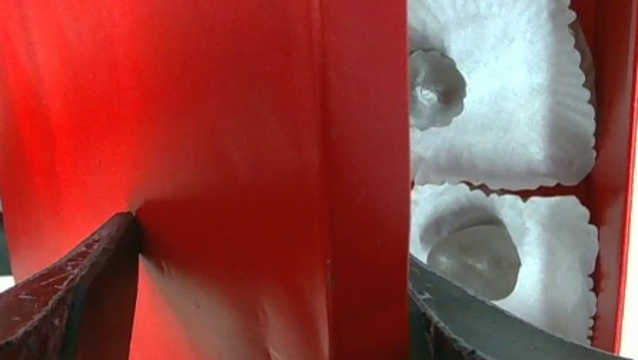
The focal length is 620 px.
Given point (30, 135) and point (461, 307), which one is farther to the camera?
point (30, 135)

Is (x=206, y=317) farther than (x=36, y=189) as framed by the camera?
No

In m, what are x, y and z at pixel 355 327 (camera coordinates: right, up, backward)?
(0.005, -0.020, -0.086)

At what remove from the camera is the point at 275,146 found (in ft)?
0.28

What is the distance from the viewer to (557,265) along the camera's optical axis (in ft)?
0.86

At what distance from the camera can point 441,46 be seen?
0.23 meters

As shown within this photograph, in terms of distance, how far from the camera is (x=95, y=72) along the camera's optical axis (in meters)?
0.13

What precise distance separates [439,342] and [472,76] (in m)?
0.17

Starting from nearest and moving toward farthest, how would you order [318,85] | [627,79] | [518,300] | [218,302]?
[318,85] → [218,302] → [627,79] → [518,300]

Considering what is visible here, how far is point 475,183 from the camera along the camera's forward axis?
257 mm

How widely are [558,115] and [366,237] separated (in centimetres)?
18.0

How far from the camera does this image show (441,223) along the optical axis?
10.32 inches

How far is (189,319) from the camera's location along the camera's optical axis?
0.12m

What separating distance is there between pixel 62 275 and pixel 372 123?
56 mm

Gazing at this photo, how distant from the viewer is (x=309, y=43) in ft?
0.24

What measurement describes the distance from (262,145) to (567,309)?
22.2cm

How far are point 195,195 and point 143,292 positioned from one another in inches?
1.65

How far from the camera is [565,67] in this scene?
23.2 cm

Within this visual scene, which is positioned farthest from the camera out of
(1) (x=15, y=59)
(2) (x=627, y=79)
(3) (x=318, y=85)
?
(2) (x=627, y=79)

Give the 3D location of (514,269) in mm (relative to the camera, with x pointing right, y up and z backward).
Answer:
(78, -36, -261)

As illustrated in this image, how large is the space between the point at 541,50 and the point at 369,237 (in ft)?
0.57

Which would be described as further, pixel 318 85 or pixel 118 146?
pixel 118 146

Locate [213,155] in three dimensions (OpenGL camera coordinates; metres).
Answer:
(-0.017, 0.004, -0.097)
